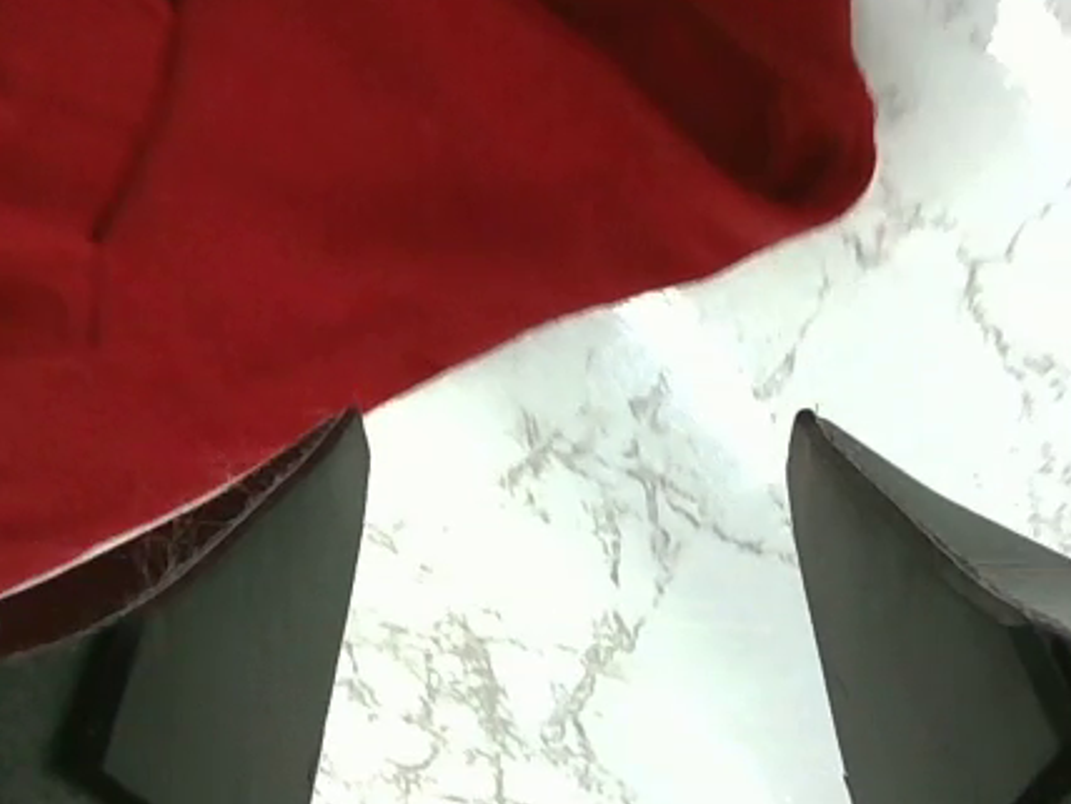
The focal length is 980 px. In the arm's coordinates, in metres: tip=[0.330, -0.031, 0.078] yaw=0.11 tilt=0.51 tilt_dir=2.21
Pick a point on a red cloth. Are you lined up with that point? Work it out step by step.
Red cloth: pixel (474, 78)
Spot straight below the gripper: (659, 285)
Offset right in the picture ≈ -0.039 m
Offset up in the picture ≈ 0.041 m
Picture right, in the arm's axes = (cos(yaw), sin(yaw)) = (cos(0.11), sin(0.11)) = (0.994, 0.110)
Picture up, in the arm's axes = (-sin(yaw), cos(yaw)) = (-0.110, 0.994)
Move = offset right × picture right + offset up × picture up = -0.039 × (0.994, 0.110) + 0.041 × (-0.110, 0.994) = (-0.043, 0.036) m
Goal = tip + move = (0.330, -0.031) + (-0.043, 0.036) = (0.287, 0.005) m
Distance to move = √((-0.043)² + 0.036²) = 0.056 m
Lined up (within 0.02 m)? 0.056 ≥ 0.02, so no
